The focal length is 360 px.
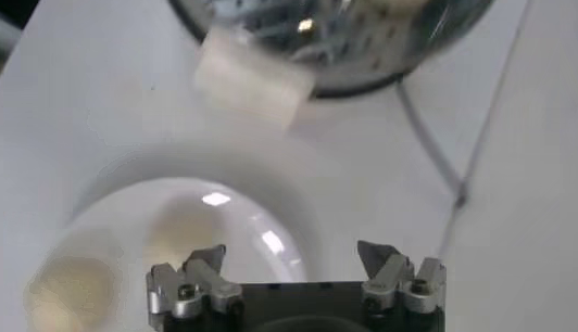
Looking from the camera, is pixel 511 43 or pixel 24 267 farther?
pixel 511 43

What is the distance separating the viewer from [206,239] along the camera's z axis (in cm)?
43.6

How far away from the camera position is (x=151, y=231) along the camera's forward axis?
16.72 inches

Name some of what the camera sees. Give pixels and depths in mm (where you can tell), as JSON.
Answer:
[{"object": "power cord", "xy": [428, 148]}, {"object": "plate", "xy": [249, 224], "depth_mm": 443}, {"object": "baozi", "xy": [70, 289], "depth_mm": 400}]

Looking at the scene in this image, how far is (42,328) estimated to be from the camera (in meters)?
0.394

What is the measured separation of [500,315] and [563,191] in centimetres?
20.8

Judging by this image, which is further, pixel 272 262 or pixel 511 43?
pixel 511 43

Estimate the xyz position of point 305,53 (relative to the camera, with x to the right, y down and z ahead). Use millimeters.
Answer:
(15, -101, 326)

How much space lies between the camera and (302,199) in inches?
18.63

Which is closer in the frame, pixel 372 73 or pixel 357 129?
pixel 372 73

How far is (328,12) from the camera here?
1.093 feet

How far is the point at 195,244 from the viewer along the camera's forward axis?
434 millimetres

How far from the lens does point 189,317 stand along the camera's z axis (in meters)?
0.145

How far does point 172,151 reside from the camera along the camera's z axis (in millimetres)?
448

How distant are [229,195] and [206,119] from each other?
0.103 metres

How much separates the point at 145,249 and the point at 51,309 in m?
0.117

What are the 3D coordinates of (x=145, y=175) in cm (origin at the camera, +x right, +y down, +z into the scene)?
(-17.7, 1.1, 44.0)

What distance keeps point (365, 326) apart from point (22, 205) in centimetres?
43.8
